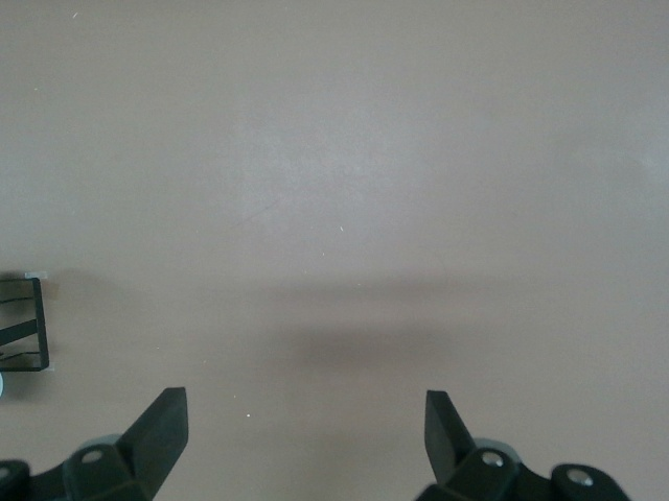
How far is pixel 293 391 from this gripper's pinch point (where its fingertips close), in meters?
0.434

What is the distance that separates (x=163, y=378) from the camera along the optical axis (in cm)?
57.2

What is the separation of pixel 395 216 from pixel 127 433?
1.525ft

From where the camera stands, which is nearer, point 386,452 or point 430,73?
point 430,73

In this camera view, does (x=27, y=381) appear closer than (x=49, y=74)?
No

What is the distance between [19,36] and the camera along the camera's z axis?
0.532 metres

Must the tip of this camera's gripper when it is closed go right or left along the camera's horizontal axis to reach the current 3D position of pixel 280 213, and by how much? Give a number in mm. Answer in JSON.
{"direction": "left", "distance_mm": 66}

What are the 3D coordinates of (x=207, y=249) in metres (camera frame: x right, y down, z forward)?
(-0.178, -0.003, 0.555)

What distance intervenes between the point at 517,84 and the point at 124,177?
0.542 meters

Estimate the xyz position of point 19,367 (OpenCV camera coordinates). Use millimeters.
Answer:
(-447, 163, 564)

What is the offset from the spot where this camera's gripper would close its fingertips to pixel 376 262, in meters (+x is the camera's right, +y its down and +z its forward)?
(0.065, -0.046, 0.391)

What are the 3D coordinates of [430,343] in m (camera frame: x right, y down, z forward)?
(0.130, 0.128, 0.564)

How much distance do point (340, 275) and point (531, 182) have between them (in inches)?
11.30

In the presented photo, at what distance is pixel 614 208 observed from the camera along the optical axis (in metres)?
0.543

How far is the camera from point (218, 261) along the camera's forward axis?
0.557 m

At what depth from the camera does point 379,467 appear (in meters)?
0.581

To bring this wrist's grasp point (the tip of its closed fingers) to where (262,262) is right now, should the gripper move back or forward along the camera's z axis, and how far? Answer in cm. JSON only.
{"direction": "forward", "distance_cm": 39.2}

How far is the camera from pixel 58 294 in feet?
1.847

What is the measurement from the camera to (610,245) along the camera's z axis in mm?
548

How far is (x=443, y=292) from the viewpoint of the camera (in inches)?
21.93

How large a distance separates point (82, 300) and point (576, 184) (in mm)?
700

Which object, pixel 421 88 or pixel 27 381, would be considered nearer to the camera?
pixel 421 88

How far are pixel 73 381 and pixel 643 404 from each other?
2.662ft

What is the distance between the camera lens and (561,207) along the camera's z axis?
0.544 metres

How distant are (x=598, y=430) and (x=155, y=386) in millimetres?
636
